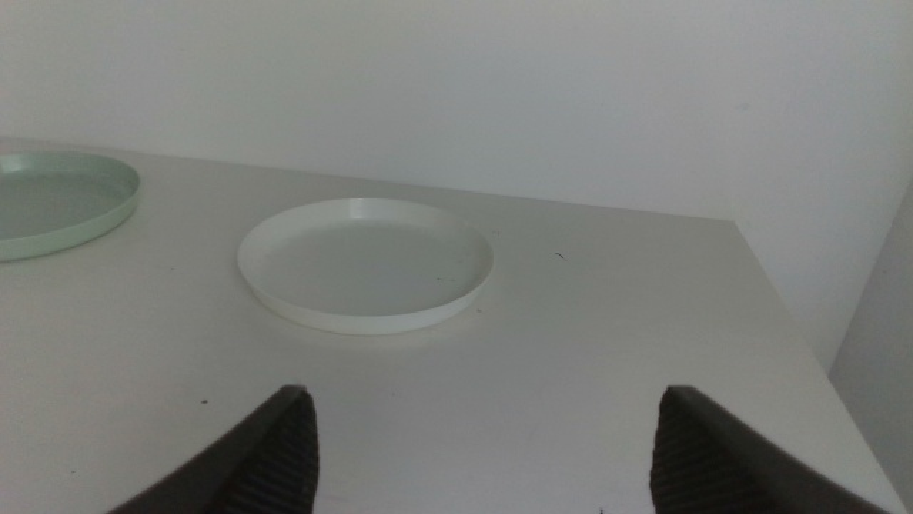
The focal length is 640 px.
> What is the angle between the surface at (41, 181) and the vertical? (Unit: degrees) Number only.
87
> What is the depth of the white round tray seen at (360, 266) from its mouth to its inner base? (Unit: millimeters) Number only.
14
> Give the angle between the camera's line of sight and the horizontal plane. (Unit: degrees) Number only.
28
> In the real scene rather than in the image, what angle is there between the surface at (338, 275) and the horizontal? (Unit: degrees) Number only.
1
